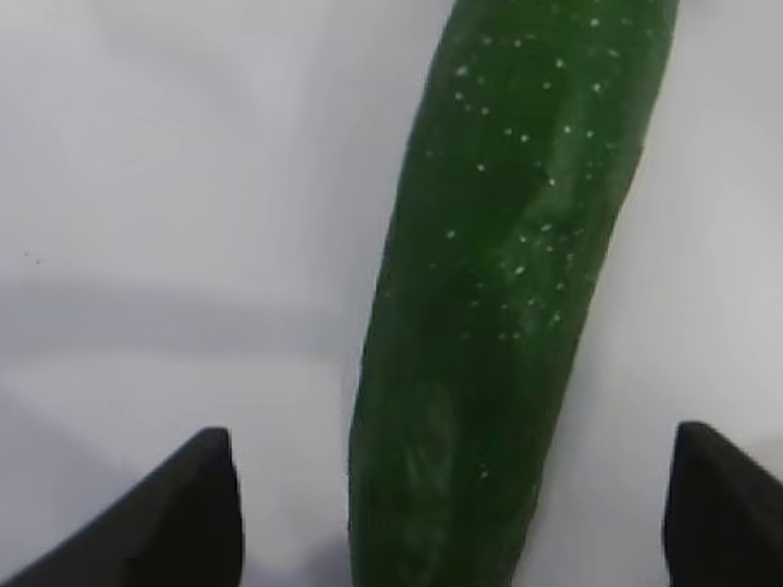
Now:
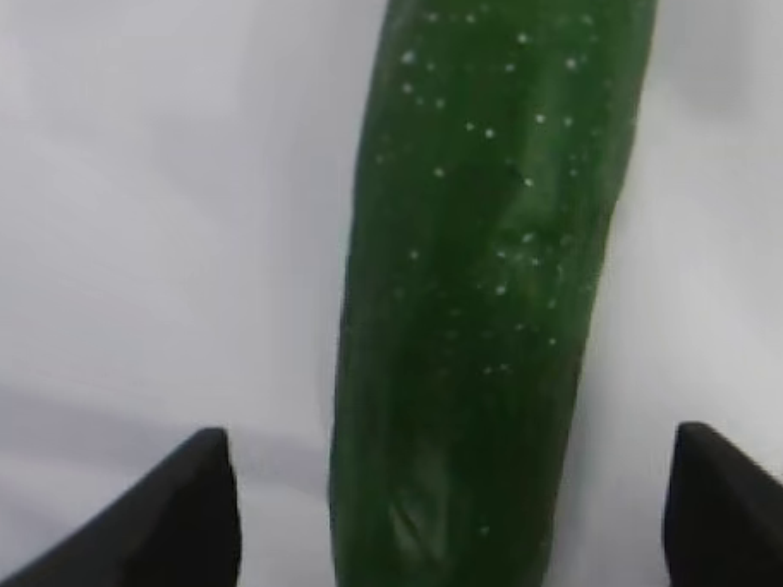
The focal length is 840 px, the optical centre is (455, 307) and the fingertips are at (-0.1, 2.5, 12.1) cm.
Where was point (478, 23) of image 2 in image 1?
[524, 48]
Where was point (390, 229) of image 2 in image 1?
[432, 211]
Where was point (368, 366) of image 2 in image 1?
[398, 328]
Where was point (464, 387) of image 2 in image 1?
[480, 349]
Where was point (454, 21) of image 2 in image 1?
[504, 45]
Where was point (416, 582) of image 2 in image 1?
[421, 516]
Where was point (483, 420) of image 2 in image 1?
[493, 379]
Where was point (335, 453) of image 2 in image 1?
[360, 404]
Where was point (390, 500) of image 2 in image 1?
[406, 442]
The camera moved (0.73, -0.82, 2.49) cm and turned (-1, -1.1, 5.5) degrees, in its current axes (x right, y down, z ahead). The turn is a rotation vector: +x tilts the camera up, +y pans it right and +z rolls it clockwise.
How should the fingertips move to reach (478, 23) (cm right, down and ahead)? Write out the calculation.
Same point in image 1: (524, 48)
Lens distortion: small
Corrected for the turn = (524, 48) rotated by (1, 1.1, -5.5) degrees = (515, 25)
Parallax in x = 515 - 478 = 37 px
Pixels from centre = 515 - 455 = 60 px
Depth = (focal length · move right - pixels from centre · move ahead) / parallax = (840 · 0.73 - 60 · 2.49) / 37 = (613.2 - 149.4) / 37 = 463.8 / 37 = 12.5 cm
Right of the camera = (x - centre x) · depth / focal length = (478 - 455) · 12.5 / 840 = 0.3 cm
Down from the camera = (y - centre y) · depth / focal length = (23 - 307) · 12.5 / 840 = -4.2 cm
From the fingertips = (right, down, depth) - fingertips = (0.3, -4.2, 12.5) - (-0.1, 2.5, 12.1) = (0.4, -6.7, 0.4) cm
If I closed now, would that point be between the fingertips? no
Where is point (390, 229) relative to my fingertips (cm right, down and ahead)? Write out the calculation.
Same point in image 1: (432, 211)
Lens distortion: small
Corrected for the turn = (432, 211) rotated by (1, 1.1, -5.5) degrees = (438, 198)
Parallax in x = 438 - 390 = 48 px
Pixels from centre = 438 - 455 = -17 px
Depth = (focal length · move right - pixels from centre · move ahead) / parallax = (840 · 0.73 - (-17) · 2.49) / 48 = (613.2 - (-42.33)) / 48 = 655.53 / 48 = 13.7 cm
Right of the camera = (x - centre x) · depth / focal length = (390 - 455) · 13.7 / 840 = -1.1 cm
Down from the camera = (y - centre y) · depth / focal length = (229 - 307) · 13.7 / 840 = -1.3 cm
From the fingertips = (right, down, depth) - fingertips = (-1.1, -1.3, 13.7) - (-0.1, 2.5, 12.1) = (-1.0, -3.8, 1.6) cm
If I closed now, would that point be between the fingertips? no
